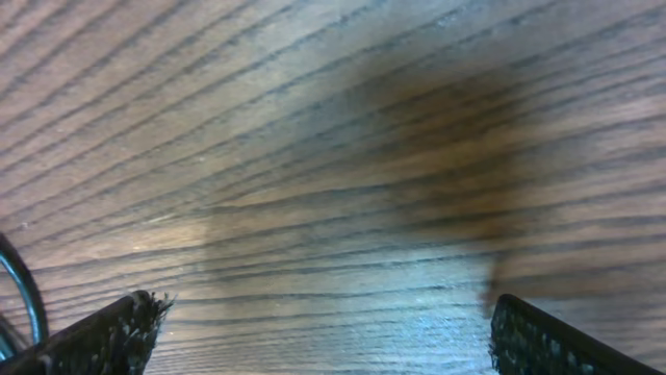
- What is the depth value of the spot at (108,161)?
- Somewhere near 12.0 centimetres.
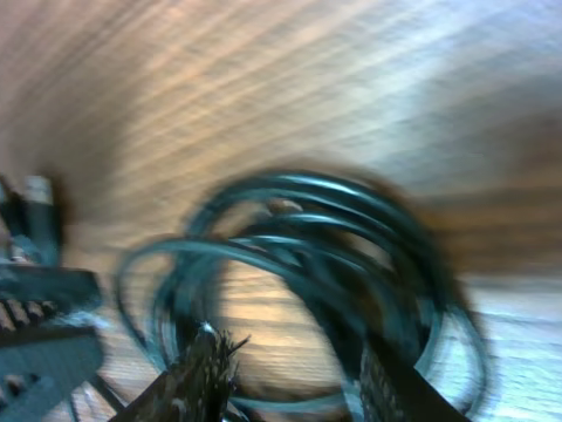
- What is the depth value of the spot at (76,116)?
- Somewhere near 16.9 centimetres.
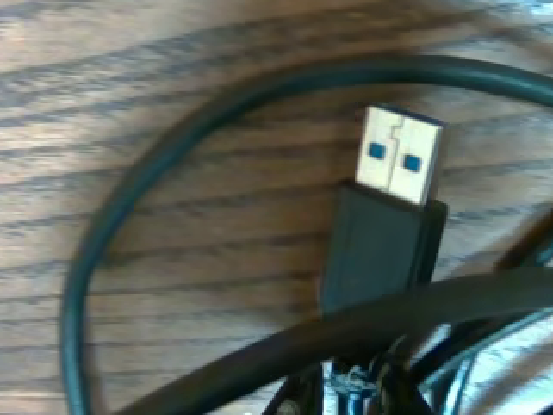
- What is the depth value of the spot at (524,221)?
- Somewhere near 8.8 centimetres.
